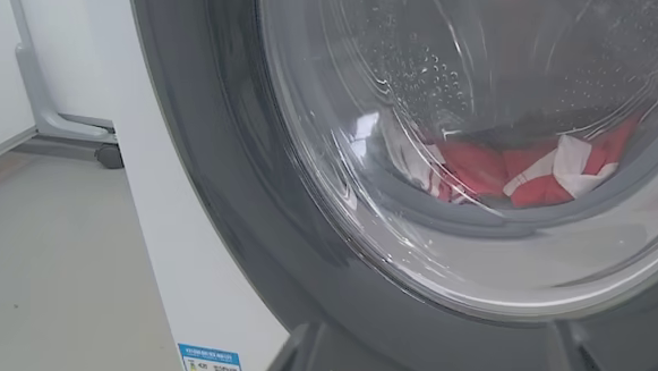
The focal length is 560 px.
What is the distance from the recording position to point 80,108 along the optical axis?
1098mm

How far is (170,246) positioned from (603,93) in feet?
1.193

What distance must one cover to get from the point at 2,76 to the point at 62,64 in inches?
3.64

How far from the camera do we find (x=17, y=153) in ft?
3.942

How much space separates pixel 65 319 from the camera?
773 mm

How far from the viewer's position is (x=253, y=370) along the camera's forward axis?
0.532 m

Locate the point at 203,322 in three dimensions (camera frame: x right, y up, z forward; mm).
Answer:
(-112, -127, 523)

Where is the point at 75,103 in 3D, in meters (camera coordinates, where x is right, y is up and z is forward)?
(-0.443, 0.140, 1.095)

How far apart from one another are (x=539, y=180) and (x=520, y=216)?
32mm

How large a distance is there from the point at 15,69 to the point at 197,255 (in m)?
0.738

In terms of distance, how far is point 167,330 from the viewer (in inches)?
29.30

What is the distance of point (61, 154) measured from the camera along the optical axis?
118.8cm

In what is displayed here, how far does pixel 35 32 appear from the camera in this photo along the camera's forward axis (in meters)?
1.035

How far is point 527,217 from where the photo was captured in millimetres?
394
